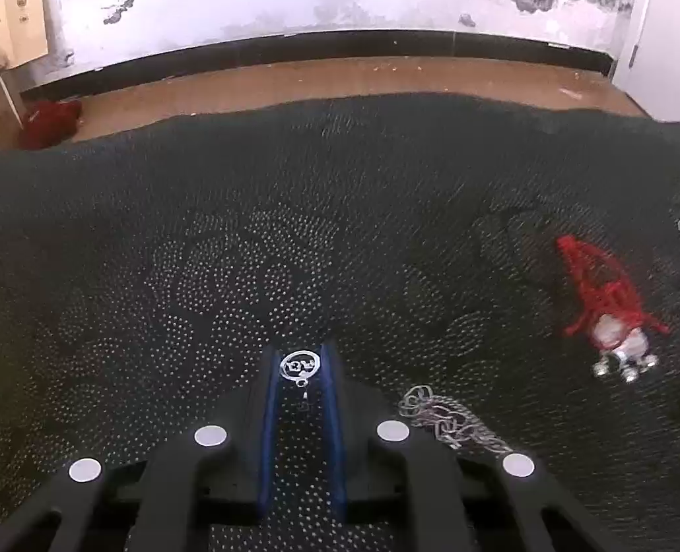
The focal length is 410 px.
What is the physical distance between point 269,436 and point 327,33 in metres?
1.427

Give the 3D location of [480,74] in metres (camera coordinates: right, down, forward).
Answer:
(0.518, -0.703, 1.257)

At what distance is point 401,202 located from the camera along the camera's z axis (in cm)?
21.1

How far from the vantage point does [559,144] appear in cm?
25.3

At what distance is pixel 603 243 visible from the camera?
7.77 inches

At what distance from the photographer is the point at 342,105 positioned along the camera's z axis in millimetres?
272

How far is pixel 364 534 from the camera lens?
11.8cm

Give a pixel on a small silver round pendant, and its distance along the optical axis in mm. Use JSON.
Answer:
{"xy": [299, 366], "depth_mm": 124}

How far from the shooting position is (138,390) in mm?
146

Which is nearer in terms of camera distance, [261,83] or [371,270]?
[371,270]

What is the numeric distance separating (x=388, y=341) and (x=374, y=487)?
0.310ft

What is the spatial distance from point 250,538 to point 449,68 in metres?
1.483

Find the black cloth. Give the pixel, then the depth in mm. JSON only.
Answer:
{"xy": [228, 257], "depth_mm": 187}

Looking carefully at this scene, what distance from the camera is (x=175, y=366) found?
154 millimetres

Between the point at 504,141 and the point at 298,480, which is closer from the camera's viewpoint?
the point at 298,480

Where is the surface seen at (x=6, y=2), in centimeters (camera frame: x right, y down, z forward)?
(-101.3, -85.4, 71.0)

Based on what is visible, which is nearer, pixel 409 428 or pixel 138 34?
pixel 409 428

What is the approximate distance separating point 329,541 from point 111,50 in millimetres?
1550

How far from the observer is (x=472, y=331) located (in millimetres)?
166
